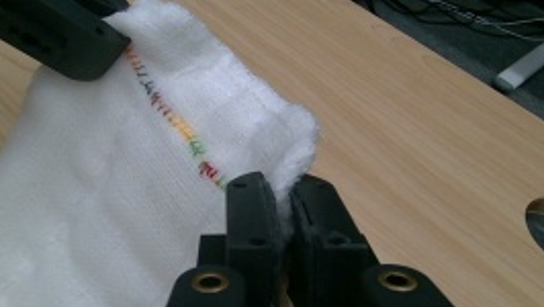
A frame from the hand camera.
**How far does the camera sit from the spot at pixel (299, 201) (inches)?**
3.7

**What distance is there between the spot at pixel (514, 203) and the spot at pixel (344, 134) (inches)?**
4.2

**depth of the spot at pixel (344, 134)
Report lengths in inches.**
11.0

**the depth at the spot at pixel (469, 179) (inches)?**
10.8

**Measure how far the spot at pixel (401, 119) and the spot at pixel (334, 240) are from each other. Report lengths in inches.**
9.2

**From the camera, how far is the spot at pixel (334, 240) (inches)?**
3.1

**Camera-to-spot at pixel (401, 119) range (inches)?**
11.7

